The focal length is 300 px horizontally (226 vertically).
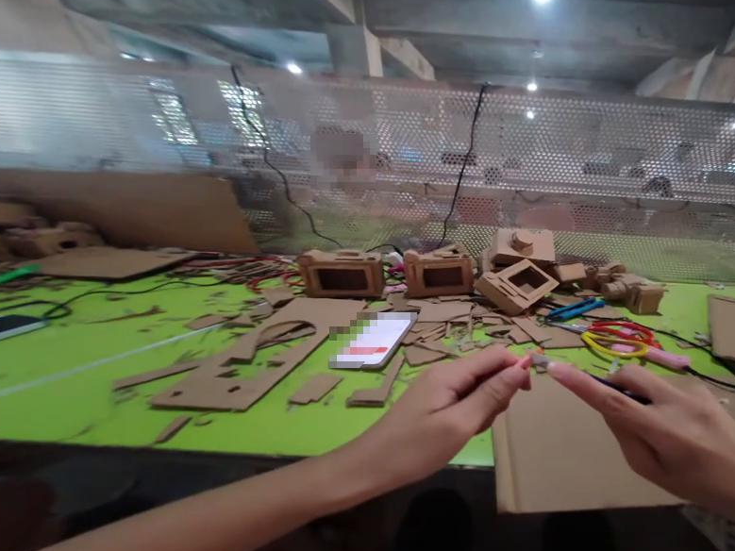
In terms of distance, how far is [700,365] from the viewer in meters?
0.291

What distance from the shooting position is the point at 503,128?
6425 mm

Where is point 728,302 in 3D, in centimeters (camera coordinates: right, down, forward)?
(82.3, 7.9, 44.6)

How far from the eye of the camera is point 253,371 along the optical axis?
0.504m

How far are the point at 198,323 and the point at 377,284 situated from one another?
0.970ft

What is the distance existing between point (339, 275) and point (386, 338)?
1.979ft

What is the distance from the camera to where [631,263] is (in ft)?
2.412

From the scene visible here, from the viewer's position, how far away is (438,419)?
146 millimetres

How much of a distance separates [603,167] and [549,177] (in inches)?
49.95

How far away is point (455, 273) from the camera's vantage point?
2.049 feet

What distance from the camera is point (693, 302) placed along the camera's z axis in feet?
1.552

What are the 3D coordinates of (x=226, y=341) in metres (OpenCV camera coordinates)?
(-0.195, 0.138, 0.598)

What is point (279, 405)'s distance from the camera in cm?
41.8

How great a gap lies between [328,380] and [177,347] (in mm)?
265

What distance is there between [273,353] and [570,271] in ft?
1.883

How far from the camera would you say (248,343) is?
570 millimetres

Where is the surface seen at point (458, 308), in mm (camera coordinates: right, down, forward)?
(162, 82, 564)
